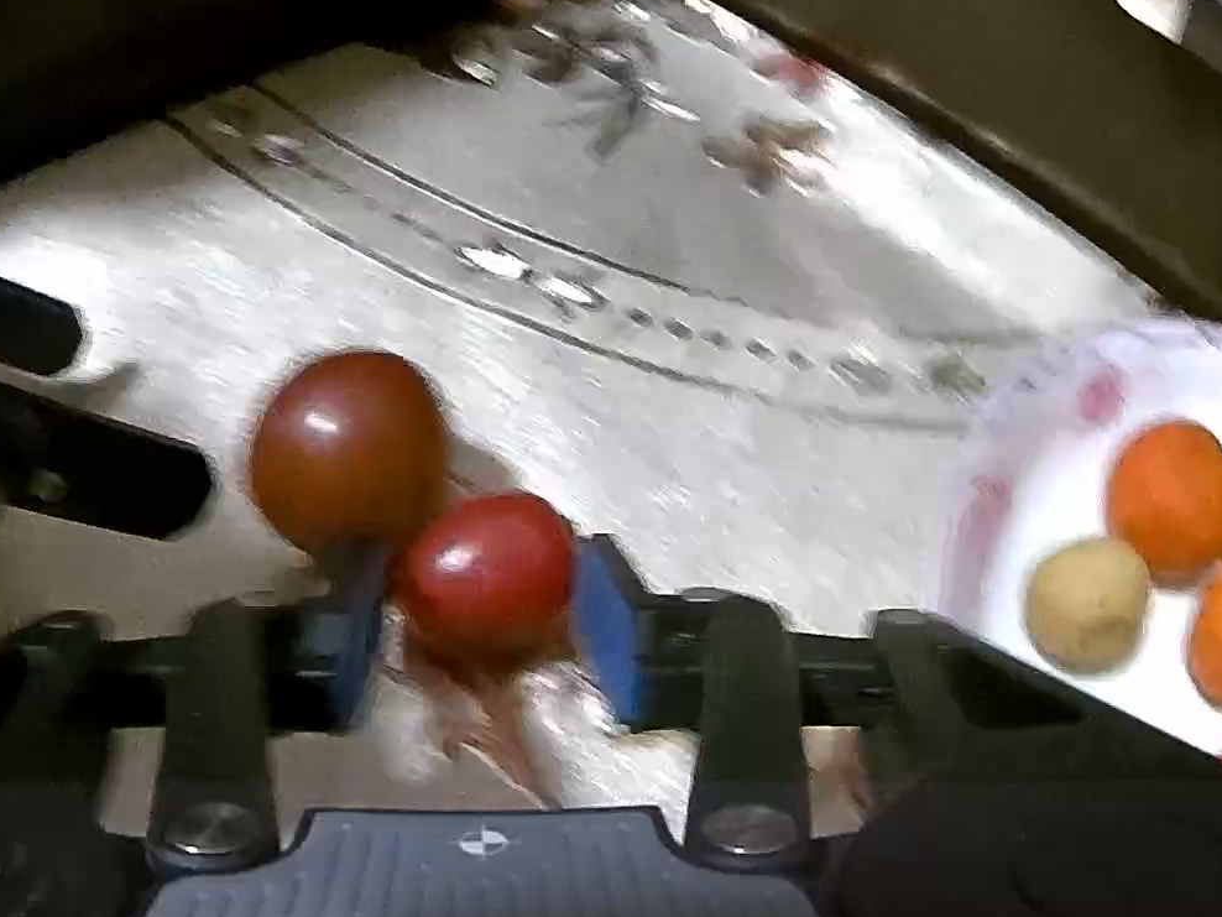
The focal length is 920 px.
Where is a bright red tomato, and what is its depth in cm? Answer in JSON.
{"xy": [485, 585], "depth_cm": 15.2}
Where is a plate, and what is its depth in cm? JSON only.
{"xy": [1179, 366], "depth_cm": 17.9}
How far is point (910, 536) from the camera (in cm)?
18.5
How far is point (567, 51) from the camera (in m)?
0.311
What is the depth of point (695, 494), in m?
0.194
